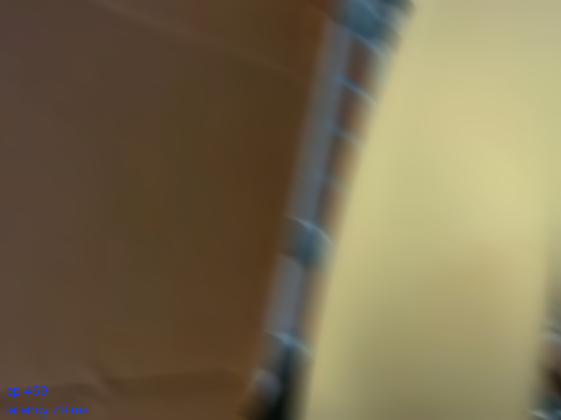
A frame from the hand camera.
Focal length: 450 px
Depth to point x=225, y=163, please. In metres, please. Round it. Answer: Looks like 0.53 meters.
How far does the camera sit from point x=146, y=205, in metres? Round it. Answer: About 0.50 meters from the camera.
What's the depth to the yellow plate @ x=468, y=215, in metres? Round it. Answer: I'd estimate 0.06 meters.
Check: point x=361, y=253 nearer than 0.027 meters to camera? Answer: no
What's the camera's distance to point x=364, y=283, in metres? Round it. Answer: I'd estimate 0.06 meters.
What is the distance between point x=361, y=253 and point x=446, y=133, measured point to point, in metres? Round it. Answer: I'd say 0.02 meters.
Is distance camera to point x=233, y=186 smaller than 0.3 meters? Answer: no
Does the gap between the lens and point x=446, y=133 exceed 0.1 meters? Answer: no
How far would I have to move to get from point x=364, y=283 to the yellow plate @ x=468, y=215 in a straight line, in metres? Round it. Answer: Roughly 0.02 meters.
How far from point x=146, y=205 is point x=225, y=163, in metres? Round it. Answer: It comes to 0.10 meters.
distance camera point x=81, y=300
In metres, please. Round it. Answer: I'd say 0.48 meters.
